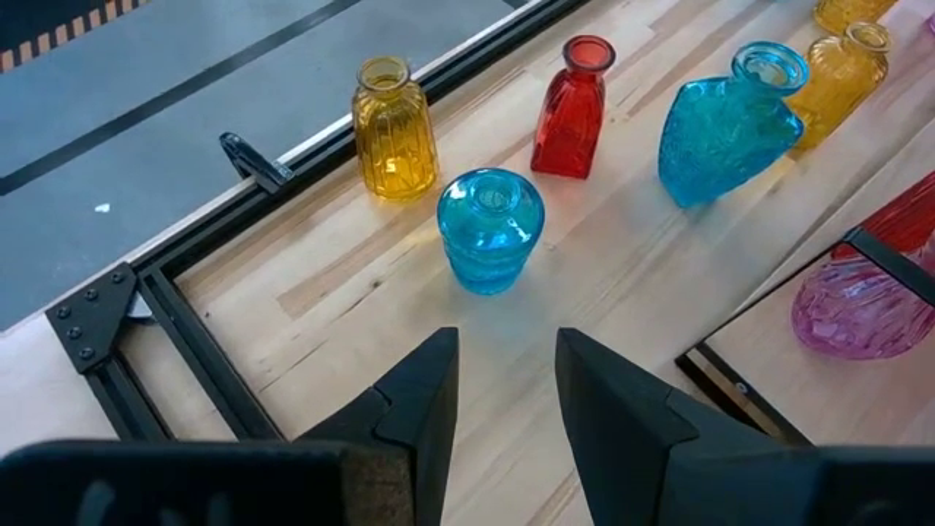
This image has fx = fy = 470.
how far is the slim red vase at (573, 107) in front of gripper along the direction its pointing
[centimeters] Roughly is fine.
About 28 centimeters, forward only.
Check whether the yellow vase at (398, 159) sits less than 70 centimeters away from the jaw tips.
yes
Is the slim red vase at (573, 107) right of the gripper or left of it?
It's right for the slim red vase at (573, 107).
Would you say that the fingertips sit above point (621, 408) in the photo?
Yes.
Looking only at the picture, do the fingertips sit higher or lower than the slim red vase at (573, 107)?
The fingertips are lower in the picture.
